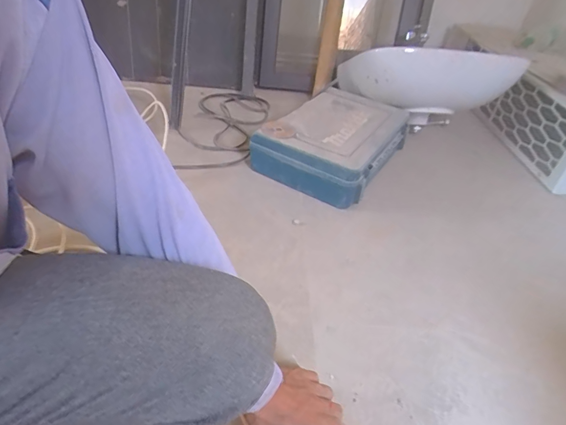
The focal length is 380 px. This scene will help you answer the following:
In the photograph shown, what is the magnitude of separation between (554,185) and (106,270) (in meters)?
1.37

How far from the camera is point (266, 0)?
47.35 inches

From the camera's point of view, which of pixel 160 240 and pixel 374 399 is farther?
pixel 374 399

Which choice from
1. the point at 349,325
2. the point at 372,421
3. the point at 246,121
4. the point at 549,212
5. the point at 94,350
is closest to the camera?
the point at 94,350

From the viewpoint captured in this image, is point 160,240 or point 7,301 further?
point 160,240

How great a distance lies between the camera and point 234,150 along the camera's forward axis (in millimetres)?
1081

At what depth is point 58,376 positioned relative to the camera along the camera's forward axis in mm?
260

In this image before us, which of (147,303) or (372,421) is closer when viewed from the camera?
(147,303)

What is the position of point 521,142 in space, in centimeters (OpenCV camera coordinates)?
(76.4, -22.4, 127.0)

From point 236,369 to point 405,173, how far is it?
97.6 cm

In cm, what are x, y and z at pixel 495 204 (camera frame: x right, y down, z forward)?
(57.6, -2.0, 106.2)

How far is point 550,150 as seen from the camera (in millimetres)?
1191

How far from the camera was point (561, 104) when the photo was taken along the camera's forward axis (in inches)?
45.66

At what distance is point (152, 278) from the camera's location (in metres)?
0.29

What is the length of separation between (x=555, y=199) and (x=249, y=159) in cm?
83.2

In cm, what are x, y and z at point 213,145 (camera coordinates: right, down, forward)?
(-20.6, -19.7, 111.7)

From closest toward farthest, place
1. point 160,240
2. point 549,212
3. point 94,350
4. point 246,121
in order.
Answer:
1. point 94,350
2. point 160,240
3. point 549,212
4. point 246,121

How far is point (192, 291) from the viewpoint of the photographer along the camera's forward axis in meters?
0.29

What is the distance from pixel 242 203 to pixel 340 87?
1.922 feet

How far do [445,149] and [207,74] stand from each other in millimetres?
836

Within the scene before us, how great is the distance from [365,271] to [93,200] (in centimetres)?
61.8

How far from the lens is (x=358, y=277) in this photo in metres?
0.78

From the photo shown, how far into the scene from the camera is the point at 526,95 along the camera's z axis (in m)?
1.29
